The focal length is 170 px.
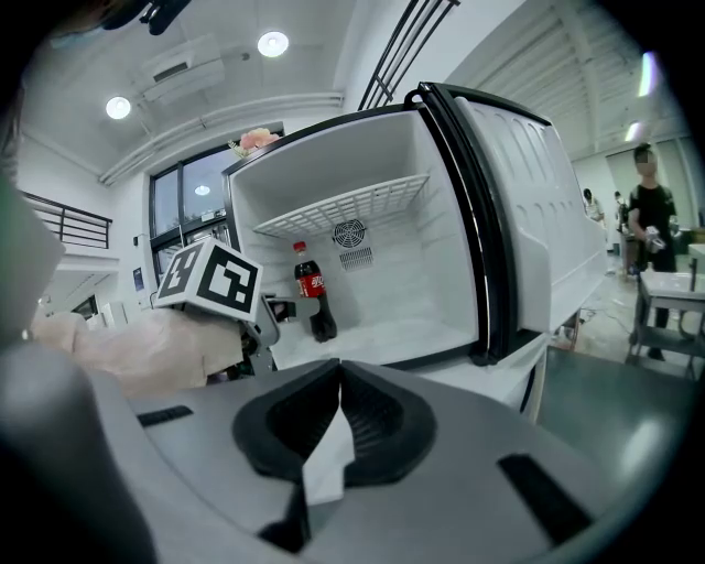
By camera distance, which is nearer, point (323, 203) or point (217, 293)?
point (217, 293)

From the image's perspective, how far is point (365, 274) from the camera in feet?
1.49

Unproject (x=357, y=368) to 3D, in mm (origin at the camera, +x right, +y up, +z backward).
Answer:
(8, -51, -91)

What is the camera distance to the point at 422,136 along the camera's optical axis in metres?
0.22

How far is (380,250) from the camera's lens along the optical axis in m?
0.44

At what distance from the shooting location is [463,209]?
21.3 cm

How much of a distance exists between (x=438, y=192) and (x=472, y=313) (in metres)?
0.21

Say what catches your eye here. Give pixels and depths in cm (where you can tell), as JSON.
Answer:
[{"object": "bottle", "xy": [313, 291], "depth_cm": 36.3}, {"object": "person", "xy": [652, 238]}]

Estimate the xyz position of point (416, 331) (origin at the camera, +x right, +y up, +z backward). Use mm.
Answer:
(150, -101, -319)

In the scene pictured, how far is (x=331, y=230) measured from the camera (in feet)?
1.49

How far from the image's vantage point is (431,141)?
20.7 centimetres

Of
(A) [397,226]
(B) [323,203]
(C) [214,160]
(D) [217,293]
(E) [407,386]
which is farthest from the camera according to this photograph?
(C) [214,160]

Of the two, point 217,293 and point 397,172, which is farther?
point 397,172

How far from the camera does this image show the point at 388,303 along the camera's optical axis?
0.45 metres

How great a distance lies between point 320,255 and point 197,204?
13.340 ft

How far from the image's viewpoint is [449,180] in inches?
8.31

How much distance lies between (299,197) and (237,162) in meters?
0.17

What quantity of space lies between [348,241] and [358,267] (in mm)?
74
